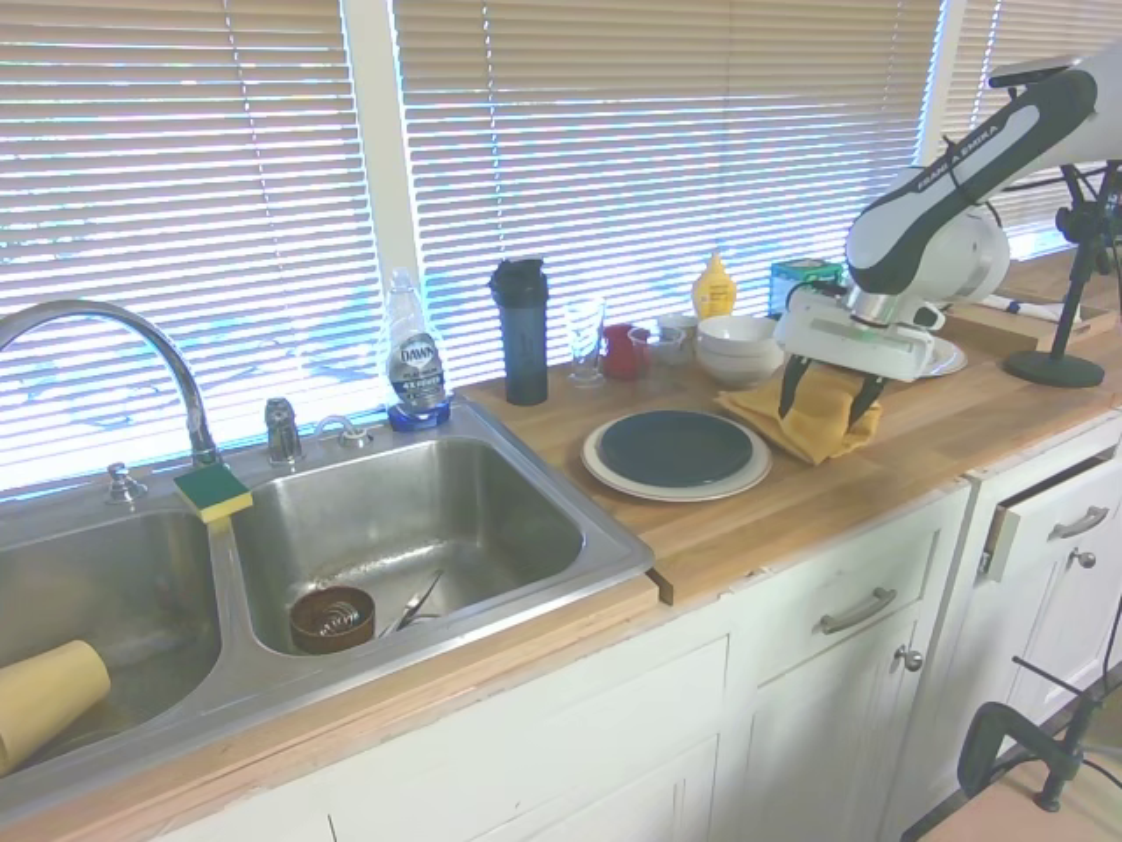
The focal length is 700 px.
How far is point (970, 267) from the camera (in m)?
0.73
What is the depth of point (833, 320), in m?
0.89
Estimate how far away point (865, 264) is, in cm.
73.0
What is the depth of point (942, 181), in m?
0.67
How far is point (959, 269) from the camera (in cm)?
72.5
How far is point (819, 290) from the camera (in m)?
0.88
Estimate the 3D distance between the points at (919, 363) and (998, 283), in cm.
17.6
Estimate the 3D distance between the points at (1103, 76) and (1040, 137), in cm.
5.9
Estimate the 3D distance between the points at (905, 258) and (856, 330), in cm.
20.2
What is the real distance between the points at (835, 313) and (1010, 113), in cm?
30.1
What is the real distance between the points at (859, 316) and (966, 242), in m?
0.17
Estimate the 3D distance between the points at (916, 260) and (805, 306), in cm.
18.4
